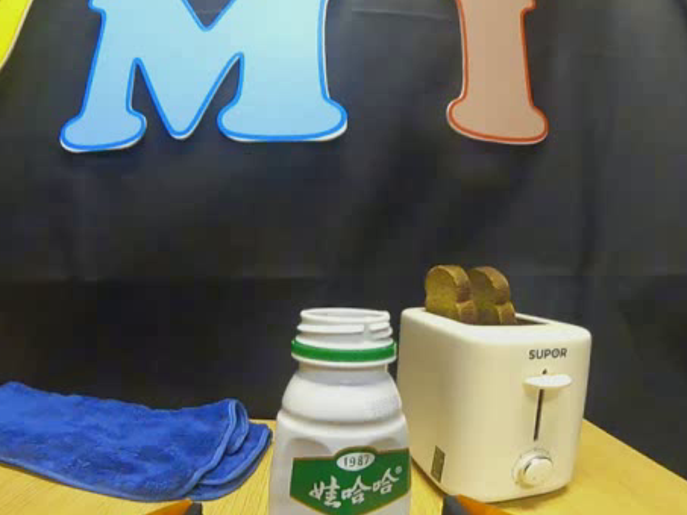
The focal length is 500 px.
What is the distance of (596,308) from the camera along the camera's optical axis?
1.961 ft

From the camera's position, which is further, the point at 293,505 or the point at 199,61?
the point at 199,61

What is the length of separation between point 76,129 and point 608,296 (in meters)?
0.74

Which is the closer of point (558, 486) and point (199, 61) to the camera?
point (558, 486)

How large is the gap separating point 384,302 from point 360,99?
278 millimetres

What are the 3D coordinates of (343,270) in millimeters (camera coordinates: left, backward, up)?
(0, -556, -17)

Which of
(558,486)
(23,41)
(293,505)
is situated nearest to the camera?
(293,505)

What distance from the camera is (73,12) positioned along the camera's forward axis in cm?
51.7

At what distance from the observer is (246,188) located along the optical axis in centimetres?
53.9

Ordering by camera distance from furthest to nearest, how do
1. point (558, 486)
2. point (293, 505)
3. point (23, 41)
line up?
point (23, 41) → point (558, 486) → point (293, 505)

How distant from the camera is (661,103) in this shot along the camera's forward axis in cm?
58.9

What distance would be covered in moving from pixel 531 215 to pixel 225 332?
1.369 ft

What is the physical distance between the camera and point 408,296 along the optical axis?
56.6 cm

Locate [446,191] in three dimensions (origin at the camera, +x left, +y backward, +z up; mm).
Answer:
(-126, -576, 92)

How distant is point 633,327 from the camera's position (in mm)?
583

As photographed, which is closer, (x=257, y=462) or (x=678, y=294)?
(x=257, y=462)

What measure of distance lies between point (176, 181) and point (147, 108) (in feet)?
0.37

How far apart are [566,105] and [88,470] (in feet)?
2.46

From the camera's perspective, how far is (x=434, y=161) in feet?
1.88

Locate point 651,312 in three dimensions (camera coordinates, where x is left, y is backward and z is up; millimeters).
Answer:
(-433, -576, -77)

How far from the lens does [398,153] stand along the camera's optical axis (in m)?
0.56

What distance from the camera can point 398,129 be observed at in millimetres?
563

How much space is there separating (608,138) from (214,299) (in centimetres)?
58.7
